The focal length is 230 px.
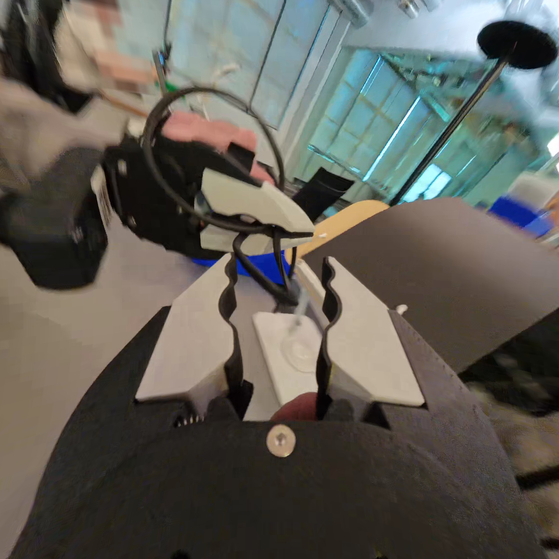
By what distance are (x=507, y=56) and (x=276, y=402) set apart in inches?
80.56

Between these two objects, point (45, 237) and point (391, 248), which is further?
point (391, 248)

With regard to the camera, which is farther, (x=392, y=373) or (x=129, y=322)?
(x=129, y=322)

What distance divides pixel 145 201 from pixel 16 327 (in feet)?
1.043

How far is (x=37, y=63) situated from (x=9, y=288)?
2.064m

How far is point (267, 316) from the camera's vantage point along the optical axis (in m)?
0.546

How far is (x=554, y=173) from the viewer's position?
283.1cm

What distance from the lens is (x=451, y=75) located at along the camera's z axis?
3.915m

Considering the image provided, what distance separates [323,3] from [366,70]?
1.354 metres

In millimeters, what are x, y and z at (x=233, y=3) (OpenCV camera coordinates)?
(-703, -4254, 3621)

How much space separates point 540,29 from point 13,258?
2098 mm

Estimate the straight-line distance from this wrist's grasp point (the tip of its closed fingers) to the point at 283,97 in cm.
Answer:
575.5

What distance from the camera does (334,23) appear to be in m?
4.104

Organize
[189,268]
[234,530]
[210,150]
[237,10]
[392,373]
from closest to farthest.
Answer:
[234,530] < [392,373] < [210,150] < [189,268] < [237,10]

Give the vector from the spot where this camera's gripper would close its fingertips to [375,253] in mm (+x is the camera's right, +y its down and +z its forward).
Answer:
(173, -33, 274)

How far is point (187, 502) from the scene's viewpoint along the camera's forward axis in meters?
0.041

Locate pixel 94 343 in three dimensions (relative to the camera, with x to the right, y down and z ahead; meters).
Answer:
(-0.270, 0.094, 0.343)

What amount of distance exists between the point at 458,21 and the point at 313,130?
2.573 meters

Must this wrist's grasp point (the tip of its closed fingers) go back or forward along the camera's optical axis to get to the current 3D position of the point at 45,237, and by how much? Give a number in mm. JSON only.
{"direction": "back", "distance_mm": 53}

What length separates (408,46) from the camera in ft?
9.968

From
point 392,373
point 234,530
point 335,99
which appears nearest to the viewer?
point 234,530

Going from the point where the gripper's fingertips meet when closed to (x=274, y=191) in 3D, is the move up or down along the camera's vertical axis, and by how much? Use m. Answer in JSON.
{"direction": "up", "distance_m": 0.049}

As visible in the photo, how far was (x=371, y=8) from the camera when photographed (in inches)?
141.74

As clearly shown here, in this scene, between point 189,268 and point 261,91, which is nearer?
point 189,268

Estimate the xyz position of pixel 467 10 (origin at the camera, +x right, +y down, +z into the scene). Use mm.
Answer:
(1999, -2857, 2495)

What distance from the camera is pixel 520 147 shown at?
3.895 meters

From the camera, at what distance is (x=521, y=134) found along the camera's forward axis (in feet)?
12.191
